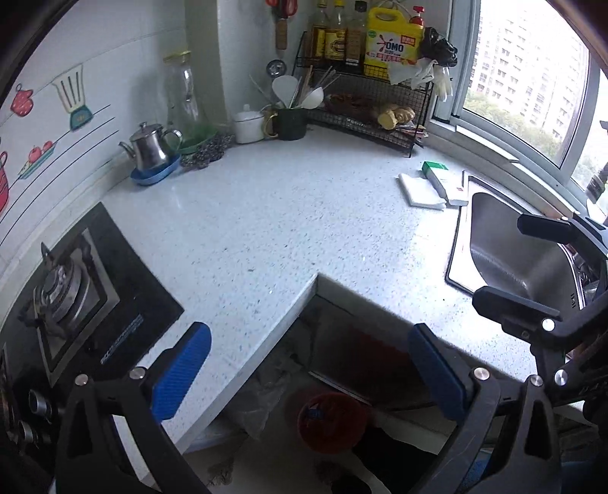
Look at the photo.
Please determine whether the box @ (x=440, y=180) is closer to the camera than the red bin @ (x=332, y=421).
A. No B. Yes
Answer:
B
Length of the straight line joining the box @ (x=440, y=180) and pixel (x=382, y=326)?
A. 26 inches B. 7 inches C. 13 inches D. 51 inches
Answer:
C
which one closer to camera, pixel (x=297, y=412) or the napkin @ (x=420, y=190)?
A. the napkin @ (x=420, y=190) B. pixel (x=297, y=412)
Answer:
A
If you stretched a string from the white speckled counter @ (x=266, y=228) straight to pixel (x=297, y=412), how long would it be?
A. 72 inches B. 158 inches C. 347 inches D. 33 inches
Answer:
D
